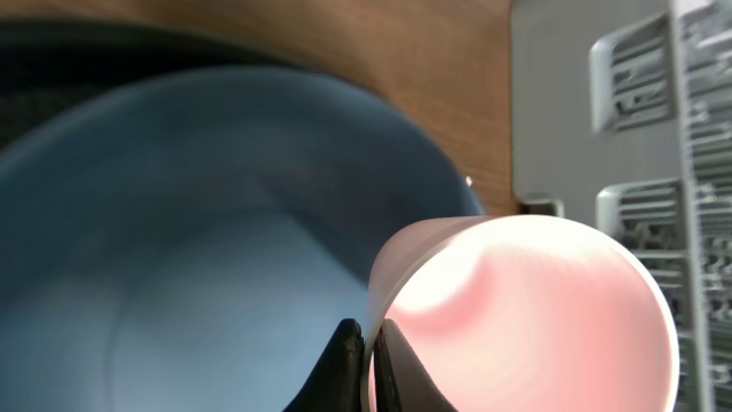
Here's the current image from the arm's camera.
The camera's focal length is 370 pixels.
<question>Estimate depth: the spot at (403, 198).</question>
<answer>18 centimetres</answer>
<question>What's the straight distance from the spot at (236, 148) over to the spot at (146, 167)?</question>
<answer>3 centimetres</answer>
<question>What distance is the spot at (504, 353) from the camera at?</question>
<answer>13 centimetres</answer>
<question>Straight-line distance, the spot at (595, 167) to the spot at (403, 198)?</question>
<answer>13 centimetres</answer>
<question>Estimate the camera's range to the spot at (595, 167).</question>
<answer>23 centimetres</answer>
